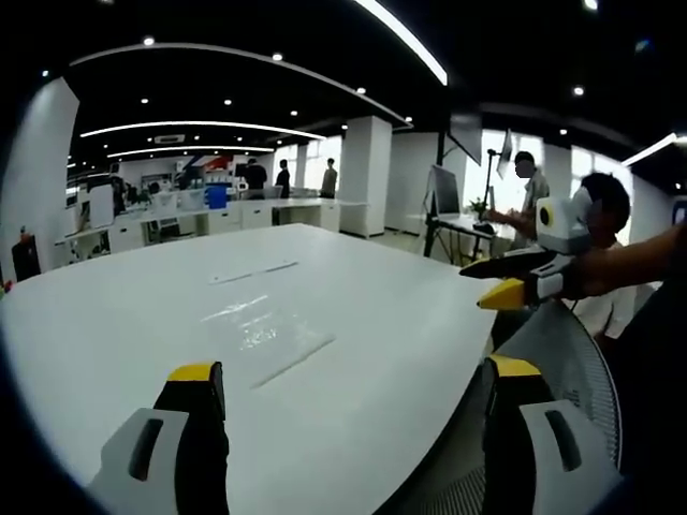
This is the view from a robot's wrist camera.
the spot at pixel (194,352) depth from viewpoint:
28.3 cm
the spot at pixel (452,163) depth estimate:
416.6 cm
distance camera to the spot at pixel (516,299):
17.5 cm
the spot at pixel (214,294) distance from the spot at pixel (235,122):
514.0 cm
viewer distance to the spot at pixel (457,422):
21.7 cm
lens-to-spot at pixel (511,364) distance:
8.0 cm
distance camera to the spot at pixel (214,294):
47.1 cm
